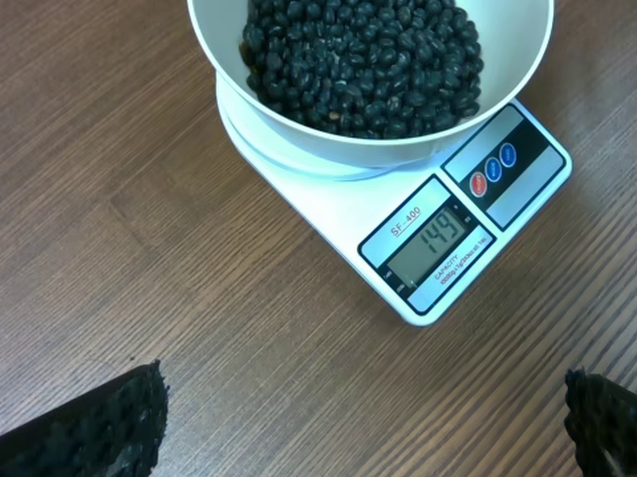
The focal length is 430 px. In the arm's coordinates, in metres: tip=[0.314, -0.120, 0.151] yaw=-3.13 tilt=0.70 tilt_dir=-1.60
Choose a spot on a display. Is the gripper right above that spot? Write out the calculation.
Display: at (430, 239)
Going straight down, the gripper lands at: (363, 364)
Error right in the picture ≈ 0.039 m
Error up in the picture ≈ 0.073 m
Picture right, in the arm's axes = (cos(yaw), sin(yaw)) = (cos(-3.13), sin(-3.13)) = (-1.000, -0.012)
Picture up, in the arm's axes = (-sin(yaw), cos(yaw)) = (0.012, -1.000)
Move = error right × picture right + error up × picture up = 0.039 × (-1.000, -0.012) + 0.073 × (0.012, -1.000) = (-0.038, -0.073) m
Target = tip + move = (0.314, -0.120) + (-0.038, -0.073) = (0.276, -0.193) m
Length of the move = √((-0.038)² + (-0.073)²) = 0.082 m
Lined up (within 0.02 m)? 0.082 ≥ 0.02, so no
